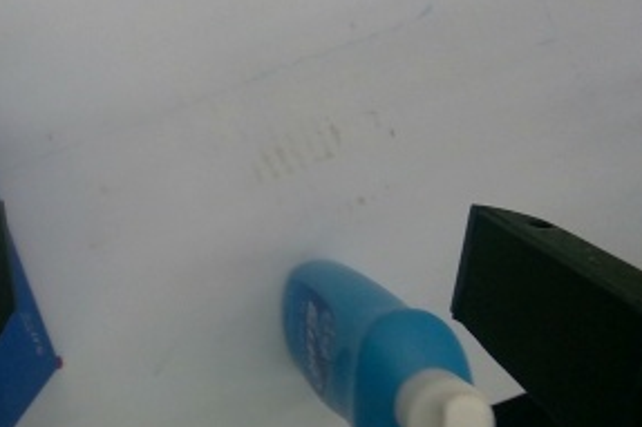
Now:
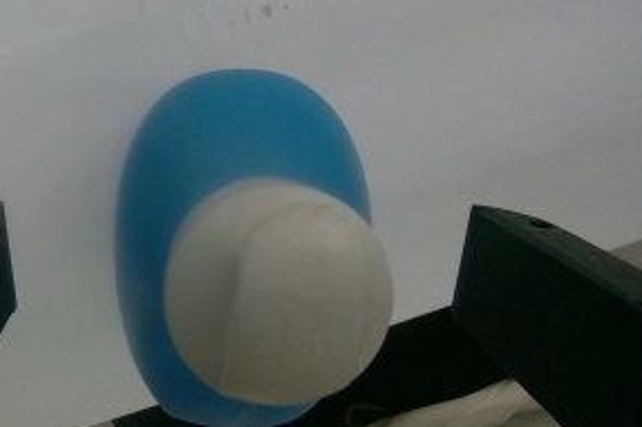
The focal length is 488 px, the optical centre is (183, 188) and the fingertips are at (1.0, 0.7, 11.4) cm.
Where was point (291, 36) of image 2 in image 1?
[378, 214]
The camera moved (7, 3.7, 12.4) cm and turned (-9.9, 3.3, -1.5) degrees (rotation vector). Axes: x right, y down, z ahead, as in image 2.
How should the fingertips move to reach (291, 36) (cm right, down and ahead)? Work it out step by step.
In image 1: (378, 214)
Lens distortion: small
Corrected for the turn = (378, 214) rotated by (9.9, -3.3, 1.5) degrees = (347, 134)
Parallax in y = 134 - 36 = 98 px
Pixels from centre = 134 - 188 = -54 px
Depth = (focal length * move down - pixels from centre * move ahead) / parallax = (488 * 3.7 - (-54) * 12.4) / 98 = (1805.6 - (-669.6)) / 98 = 2475.2 / 98 = 25.3 cm
Right of the camera = (x - centre x) * depth / focal length = (291 - 183) * 25.3 / 488 = 5.6 cm
Down from the camera = (y - centre y) * depth / focal length = (36 - 188) * 25.3 / 488 = -7.9 cm
From the fingertips = (right, down, depth) - fingertips = (5.6, -7.9, 25.3) - (1.0, 0.7, 11.4) = (4.6, -8.6, 13.9) cm
Is that point where the fingertips would close? no
